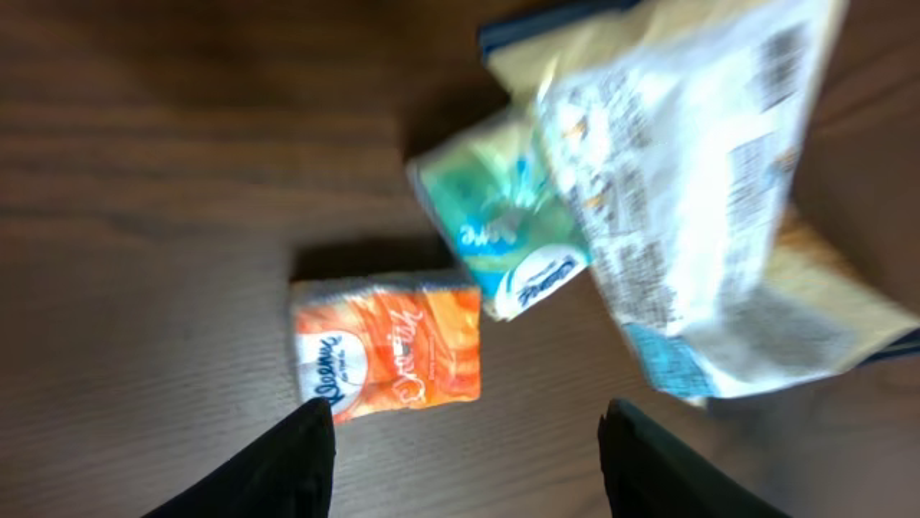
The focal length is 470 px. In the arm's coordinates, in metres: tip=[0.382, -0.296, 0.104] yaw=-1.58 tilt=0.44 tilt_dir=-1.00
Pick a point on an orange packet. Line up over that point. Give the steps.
Orange packet: pixel (384, 325)
Where the gripper would land: (376, 304)
Error right in the image ≈ 0.002 m
Error up in the image ≈ -0.009 m
Image right, in the arm's axes = (cos(yaw), sin(yaw)) = (cos(-1.58), sin(-1.58)) = (-0.009, -1.000)
Image up, in the arm's axes = (-sin(yaw), cos(yaw)) = (1.000, -0.009)
Move = error right × image right + error up × image up = 0.002 × (-0.009, -1.000) + (-0.009) × (1.000, -0.009) = (-0.009, -0.002) m
Goal = tip + move = (0.382, -0.296) + (-0.009, -0.002) = (0.373, -0.298) m
Distance to move = √((-0.009)² + (-0.002)²) = 0.009 m
Lined up to begin with (within 0.02 m)? 0.009 < 0.02, so yes
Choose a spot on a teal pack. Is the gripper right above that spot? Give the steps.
Teal pack: pixel (499, 215)
Where the gripper would land: (376, 304)
Error right in the image ≈ 0.046 m
Error up in the image ≈ 0.032 m
Image right, in the arm's axes = (cos(yaw), sin(yaw)) = (cos(-1.58), sin(-1.58)) = (-0.009, -1.000)
Image up, in the arm's axes = (-sin(yaw), cos(yaw)) = (1.000, -0.009)
Move = error right × image right + error up × image up = 0.046 × (-0.009, -1.000) + 0.032 × (1.000, -0.009) = (0.032, -0.046) m
Goal = tip + move = (0.382, -0.296) + (0.032, -0.046) = (0.414, -0.342) m
Distance to move = √(0.032² + (-0.046)²) = 0.056 m
Lined up (within 0.02 m)? 0.056 ≥ 0.02, so no
